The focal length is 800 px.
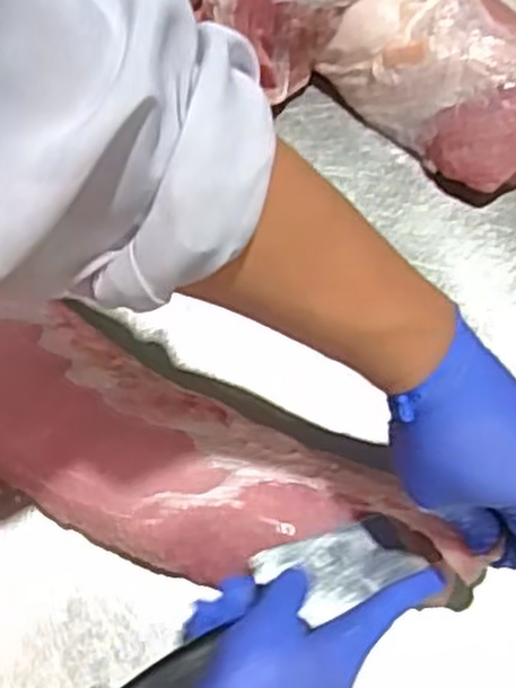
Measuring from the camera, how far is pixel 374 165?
64.6 centimetres

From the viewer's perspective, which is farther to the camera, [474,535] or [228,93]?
[474,535]

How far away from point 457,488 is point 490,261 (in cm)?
27.1

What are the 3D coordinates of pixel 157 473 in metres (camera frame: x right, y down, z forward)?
(-0.064, 0.081, 0.498)

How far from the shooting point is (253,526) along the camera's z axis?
1.612 feet

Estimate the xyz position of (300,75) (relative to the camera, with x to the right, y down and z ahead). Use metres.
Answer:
(0.032, -0.213, 0.651)

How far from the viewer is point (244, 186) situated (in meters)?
0.295

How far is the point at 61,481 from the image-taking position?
0.495 m

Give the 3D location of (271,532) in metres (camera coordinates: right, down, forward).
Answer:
(0.007, 0.116, 0.490)

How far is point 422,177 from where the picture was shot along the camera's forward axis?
644 mm

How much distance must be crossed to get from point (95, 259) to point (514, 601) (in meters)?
0.371

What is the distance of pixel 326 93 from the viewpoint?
0.670 metres

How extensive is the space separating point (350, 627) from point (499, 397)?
0.153m

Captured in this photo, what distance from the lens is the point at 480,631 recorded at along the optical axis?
52.0 cm

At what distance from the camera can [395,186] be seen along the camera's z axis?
2.100 feet

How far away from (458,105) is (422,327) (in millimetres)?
305

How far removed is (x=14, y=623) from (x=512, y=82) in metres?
0.509

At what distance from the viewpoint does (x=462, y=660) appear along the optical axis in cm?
51.4

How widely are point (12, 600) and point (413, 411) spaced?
30.2cm
